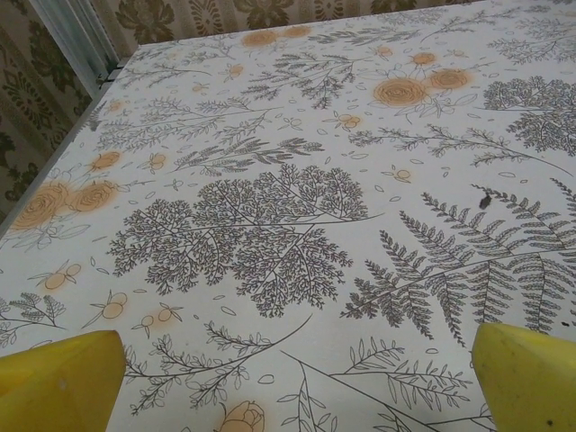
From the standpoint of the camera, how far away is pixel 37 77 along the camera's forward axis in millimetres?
364

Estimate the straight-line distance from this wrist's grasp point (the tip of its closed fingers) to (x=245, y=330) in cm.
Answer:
7.9

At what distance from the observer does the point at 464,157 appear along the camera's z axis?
0.22 meters

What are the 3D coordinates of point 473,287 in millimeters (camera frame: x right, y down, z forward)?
(86, 33, 164)

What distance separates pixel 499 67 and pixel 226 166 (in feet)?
0.76

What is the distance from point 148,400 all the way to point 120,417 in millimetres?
13

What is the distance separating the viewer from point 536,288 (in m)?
0.16

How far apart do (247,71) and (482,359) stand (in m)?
0.31

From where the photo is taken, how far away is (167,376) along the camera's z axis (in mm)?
157

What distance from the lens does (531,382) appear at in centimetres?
7.2

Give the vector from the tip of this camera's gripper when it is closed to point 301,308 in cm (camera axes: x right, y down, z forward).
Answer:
(0.3, 1.0, 7.6)

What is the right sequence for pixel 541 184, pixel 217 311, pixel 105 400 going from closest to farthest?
pixel 105 400, pixel 217 311, pixel 541 184

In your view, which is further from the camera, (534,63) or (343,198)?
(534,63)

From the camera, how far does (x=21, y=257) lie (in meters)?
0.22

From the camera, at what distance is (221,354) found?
0.527 ft

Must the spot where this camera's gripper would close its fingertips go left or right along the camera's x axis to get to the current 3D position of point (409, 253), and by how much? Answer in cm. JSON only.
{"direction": "right", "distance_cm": 5.9}

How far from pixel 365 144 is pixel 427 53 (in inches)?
5.30

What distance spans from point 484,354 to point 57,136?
1.458ft

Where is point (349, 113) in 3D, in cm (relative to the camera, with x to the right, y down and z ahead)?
(4.4, -7.8, 26.5)

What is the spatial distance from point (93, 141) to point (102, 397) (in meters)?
0.26

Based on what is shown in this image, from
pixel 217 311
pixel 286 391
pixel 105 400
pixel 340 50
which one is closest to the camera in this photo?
pixel 105 400

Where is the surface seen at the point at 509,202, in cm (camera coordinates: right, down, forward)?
(12.1, -0.8, 19.2)

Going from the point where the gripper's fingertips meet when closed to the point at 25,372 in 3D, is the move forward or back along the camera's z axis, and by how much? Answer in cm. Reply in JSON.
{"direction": "back", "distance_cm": 2.3}

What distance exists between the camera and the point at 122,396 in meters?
0.15

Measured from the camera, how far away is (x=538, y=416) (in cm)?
7.1

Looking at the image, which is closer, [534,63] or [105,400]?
[105,400]

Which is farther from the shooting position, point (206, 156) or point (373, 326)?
point (206, 156)
